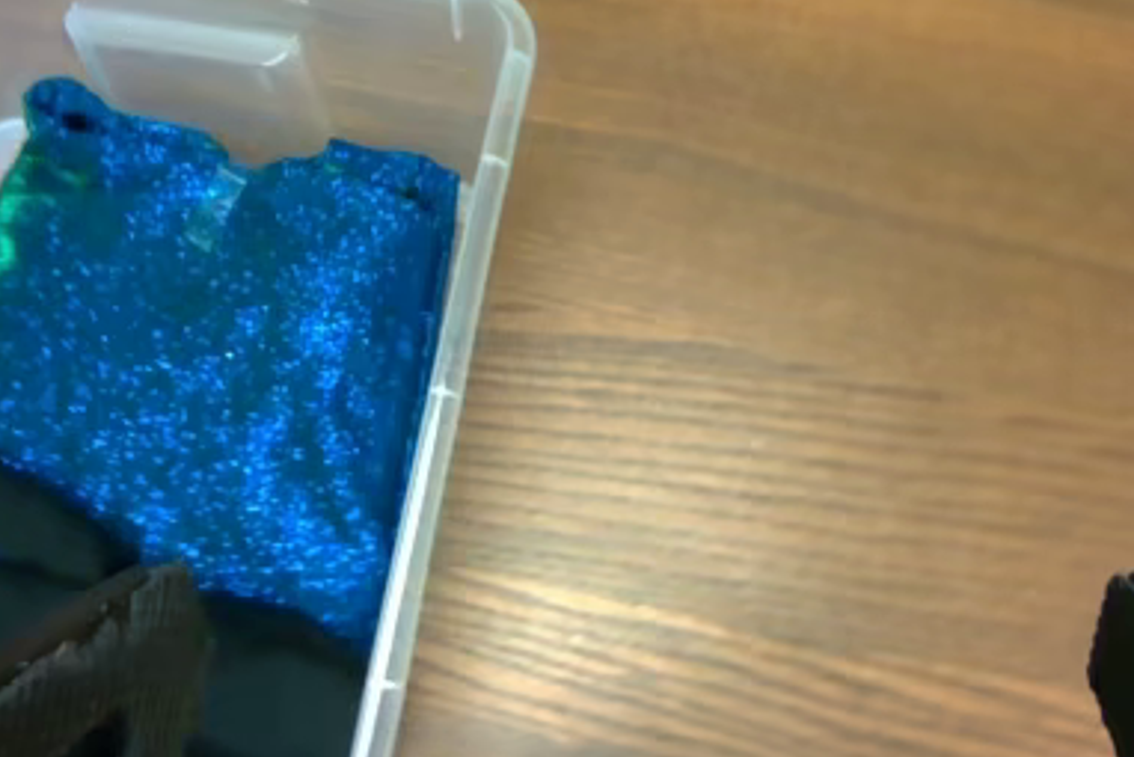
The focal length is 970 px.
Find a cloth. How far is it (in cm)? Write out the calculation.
Position in the image: (185, 331)
Opposite edges: (116, 532), (214, 143)
Apparent span = √((214 - 116)² + (532 - 143)²) = 401 px
True span ≈ 15.8 cm
Depth = focal length · true span / apparent span = 970 · 15.8 / 401 = 38.2 cm
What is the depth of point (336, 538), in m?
0.340
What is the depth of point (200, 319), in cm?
35.6
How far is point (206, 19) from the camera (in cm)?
36.6
